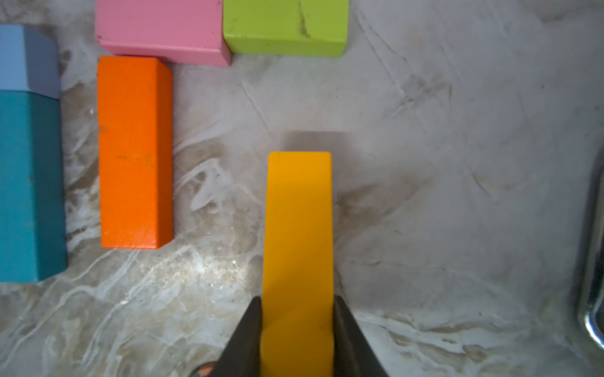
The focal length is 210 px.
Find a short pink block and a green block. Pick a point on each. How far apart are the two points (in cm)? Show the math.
Short pink block: pixel (173, 30), depth ≈ 10.2 cm
Green block: pixel (265, 26), depth ≈ 10.2 cm
Gap across the image ≈ 4.4 cm
Depth gap = 10.2 − 10.2 = 0.0 cm
Distance = √(gap across the image² + depth gap²) = √(4.4² + 0.0²) = 4.4 cm
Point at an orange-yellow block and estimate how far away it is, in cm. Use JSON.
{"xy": [135, 80], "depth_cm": 10.3}
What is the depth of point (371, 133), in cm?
12.0
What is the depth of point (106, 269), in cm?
12.3
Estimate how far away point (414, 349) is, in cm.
12.8
